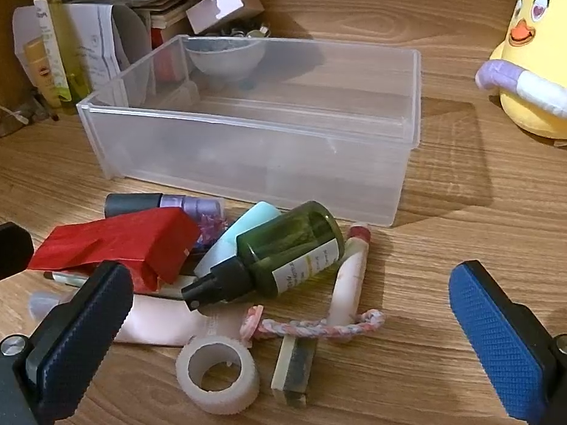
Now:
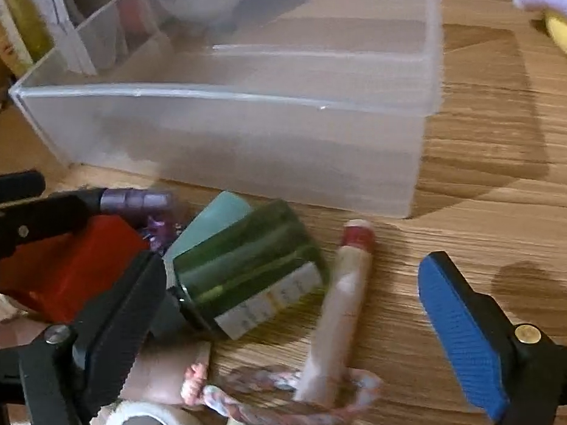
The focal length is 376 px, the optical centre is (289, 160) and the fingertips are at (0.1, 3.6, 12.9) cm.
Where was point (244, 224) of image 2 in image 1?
[287, 216]
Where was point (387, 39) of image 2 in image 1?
[376, 106]
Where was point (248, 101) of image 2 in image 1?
[279, 132]
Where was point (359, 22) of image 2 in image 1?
[354, 91]
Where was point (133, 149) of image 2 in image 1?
[176, 167]
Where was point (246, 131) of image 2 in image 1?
[273, 157]
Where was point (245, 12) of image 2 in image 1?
[261, 74]
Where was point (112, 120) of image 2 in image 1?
[161, 140]
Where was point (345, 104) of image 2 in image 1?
[352, 139]
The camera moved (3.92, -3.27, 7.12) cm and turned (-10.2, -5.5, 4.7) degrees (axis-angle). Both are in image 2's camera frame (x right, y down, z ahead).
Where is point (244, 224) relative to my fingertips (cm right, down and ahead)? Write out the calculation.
Same point in image 1: (287, 216)
Lens distortion: small
Without the rotation = (287, 216) rotated by (10.2, 5.5, -4.7) degrees = (325, 147)
Shift in x = 325 - 244 = 81 px
Pixels from centre = 325 - 289 = 36 px
Depth = (focal length · move right - pixels from centre · move ahead) / shift = (376 · 3.92 - 36 · 7.12) / 81 = (1473.92 - 256.32) / 81 = 1217.6 / 81 = 15.0 cm
Right of the camera = (x - centre x) · depth / focal length = (244 - 289) · 15.0 / 376 = -1.8 cm
Down from the camera = (y - centre y) · depth / focal length = (224 - 160) · 15.0 / 376 = 2.6 cm
Offset = (right, down, depth) - fingertips = (-1.8, 2.6, 15.0) - (0.1, 3.6, 12.9) = (-1.9, -1.0, 2.1) cm
Would the fingertips close on that exact spot? no
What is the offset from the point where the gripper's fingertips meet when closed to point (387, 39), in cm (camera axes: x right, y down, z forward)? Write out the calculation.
Same point in image 1: (376, 106)
Lens distortion: too large to triangulate
Depth by eye ≈ 26.7 cm
Right of the camera ≈ 7.4 cm
Down from the camera ≈ -9.1 cm
Offset = (right, down, depth) - fingertips = (7.4, -9.1, 26.7) - (0.1, 3.6, 12.9) = (7.3, -12.7, 13.8) cm
Would the fingertips close on that exact spot? no
